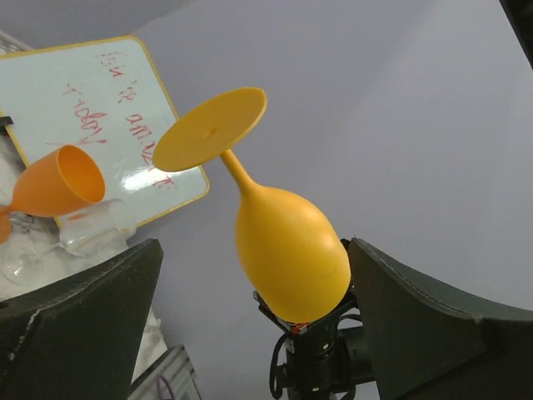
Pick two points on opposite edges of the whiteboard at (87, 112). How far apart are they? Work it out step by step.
Real span ≈ 34.7 cm
Opposite edges: (57, 47), (140, 225)
Apparent span = √((140 − 57)² + (225 − 47)²) = 196 px
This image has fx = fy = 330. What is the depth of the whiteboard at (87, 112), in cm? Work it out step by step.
Depth = focal length × real span ÷ apparent span = 330 × 34.7 ÷ 196 = 58.4 cm
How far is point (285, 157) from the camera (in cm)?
74.0
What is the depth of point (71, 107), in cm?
57.3
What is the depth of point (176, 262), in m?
0.79
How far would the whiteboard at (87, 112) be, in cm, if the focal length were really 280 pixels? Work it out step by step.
Depth = focal length × real span ÷ apparent span = 280 × 34.7 ÷ 196 = 49.6 cm
